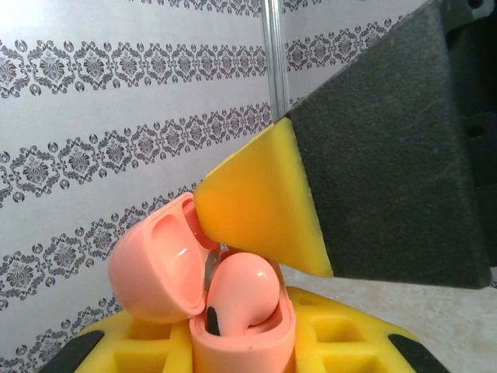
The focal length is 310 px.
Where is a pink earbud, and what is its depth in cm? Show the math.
Location: (244, 291)
Endpoints: (208, 294), (278, 294)
Size in pixels = 278 - 208 = 70 px
Real size ≈ 1.4 cm
Depth = focal length * real size / size in pixels = 310 * 1.4 / 70 = 6.2 cm
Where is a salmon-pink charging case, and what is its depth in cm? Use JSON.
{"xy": [158, 259], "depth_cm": 5.2}
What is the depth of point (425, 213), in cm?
5.9
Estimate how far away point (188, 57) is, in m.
0.596
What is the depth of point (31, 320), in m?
0.436
